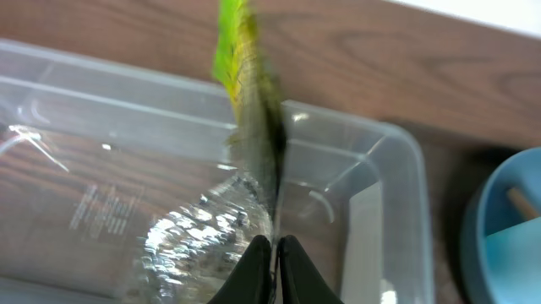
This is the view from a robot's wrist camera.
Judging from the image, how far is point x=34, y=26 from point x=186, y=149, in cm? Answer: Approximately 22.2 centimeters
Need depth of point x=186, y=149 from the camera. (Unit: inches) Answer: Approximately 8.9 inches
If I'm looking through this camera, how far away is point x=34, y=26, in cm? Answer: Approximately 28.0 centimeters
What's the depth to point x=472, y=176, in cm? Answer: Approximately 26.4 centimeters
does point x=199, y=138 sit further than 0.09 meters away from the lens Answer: Yes
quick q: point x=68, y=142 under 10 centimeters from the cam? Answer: No
